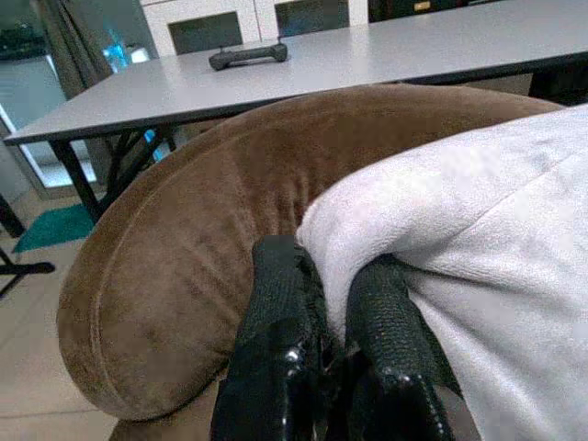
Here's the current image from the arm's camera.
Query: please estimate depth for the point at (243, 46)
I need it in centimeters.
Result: 111cm
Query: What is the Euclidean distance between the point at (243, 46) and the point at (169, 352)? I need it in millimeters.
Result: 924mm
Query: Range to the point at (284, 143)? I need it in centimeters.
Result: 54cm
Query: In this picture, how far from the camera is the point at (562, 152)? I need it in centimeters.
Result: 10cm
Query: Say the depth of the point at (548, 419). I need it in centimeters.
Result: 8cm
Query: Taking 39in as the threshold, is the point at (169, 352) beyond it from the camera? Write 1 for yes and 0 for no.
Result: 0
